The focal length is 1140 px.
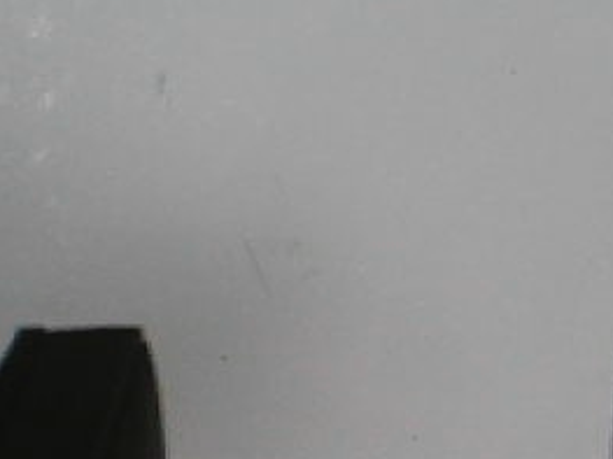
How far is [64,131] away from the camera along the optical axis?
32.9 centimetres

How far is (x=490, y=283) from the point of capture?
33.6cm

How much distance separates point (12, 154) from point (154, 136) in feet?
0.129

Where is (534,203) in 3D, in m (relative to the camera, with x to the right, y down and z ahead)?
(0.069, -0.008, 0.345)

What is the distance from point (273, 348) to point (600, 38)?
0.145 m

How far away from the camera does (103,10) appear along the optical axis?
0.340 meters

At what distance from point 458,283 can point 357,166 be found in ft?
0.147

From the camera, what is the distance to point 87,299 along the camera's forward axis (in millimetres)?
318

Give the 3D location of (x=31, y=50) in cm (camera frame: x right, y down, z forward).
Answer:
(-8.0, -5.2, 33.4)

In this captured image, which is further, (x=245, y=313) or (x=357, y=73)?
(x=357, y=73)

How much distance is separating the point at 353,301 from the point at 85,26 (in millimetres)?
113

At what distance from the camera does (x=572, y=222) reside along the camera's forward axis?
34.5 cm

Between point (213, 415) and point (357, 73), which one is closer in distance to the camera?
point (213, 415)

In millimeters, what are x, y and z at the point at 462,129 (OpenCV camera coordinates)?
(48, -30, 348)

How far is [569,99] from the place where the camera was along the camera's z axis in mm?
356

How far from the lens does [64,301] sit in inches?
12.49

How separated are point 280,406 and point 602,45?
15.4 cm

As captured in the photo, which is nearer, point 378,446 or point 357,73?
point 378,446

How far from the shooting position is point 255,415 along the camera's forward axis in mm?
317

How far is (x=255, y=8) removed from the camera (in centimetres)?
34.8

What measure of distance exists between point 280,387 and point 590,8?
0.519 feet
